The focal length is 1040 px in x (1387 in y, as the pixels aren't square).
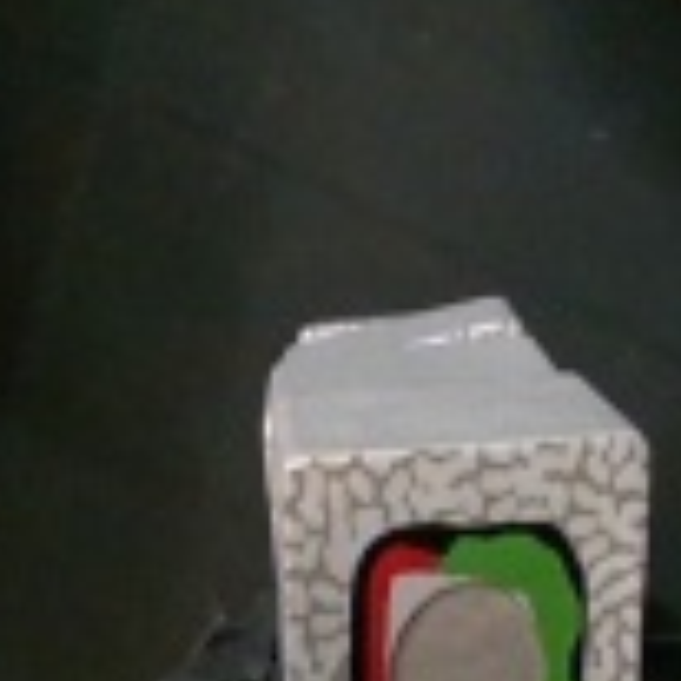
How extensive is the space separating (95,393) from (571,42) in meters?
0.135

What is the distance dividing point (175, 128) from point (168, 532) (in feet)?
0.254

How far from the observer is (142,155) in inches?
10.89

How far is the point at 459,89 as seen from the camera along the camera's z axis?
24.7cm

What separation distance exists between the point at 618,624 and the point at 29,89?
238 mm

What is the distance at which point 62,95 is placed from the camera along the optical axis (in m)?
0.287

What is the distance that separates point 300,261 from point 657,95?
8.7 centimetres

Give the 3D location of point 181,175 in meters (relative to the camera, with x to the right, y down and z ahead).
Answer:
(-0.040, -0.031, 0.272)

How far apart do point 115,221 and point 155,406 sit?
39 mm

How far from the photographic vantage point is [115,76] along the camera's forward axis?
282mm

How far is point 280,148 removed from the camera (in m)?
0.263

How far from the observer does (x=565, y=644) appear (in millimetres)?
92

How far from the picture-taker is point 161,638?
259 millimetres

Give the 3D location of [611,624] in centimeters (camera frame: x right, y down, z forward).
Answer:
(2.5, 1.9, 9.2)

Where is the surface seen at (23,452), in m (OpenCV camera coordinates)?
(-0.085, 0.023, 0.280)

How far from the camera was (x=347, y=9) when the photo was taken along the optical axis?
10.25 inches

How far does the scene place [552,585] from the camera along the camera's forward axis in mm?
91

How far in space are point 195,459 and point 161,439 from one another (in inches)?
0.40

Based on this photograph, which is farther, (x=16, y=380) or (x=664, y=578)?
(x=16, y=380)
